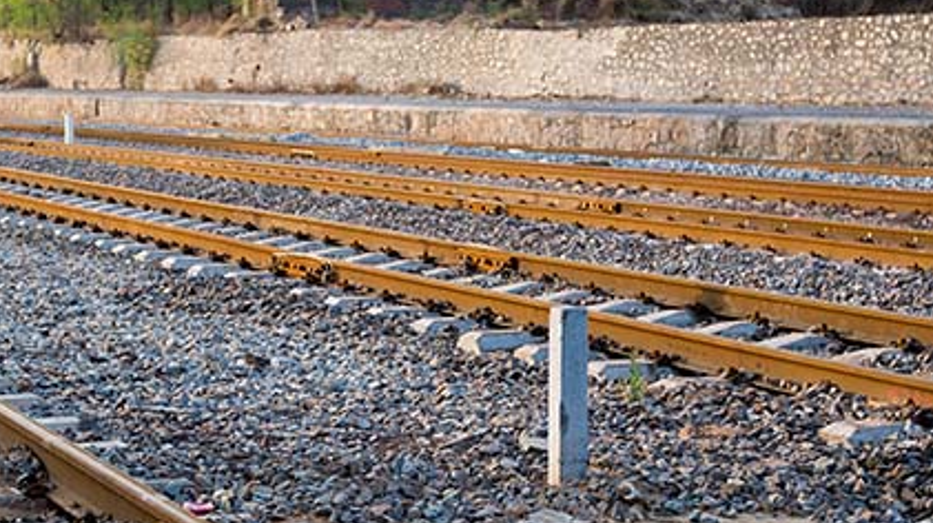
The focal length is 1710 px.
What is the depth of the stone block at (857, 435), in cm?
753.9
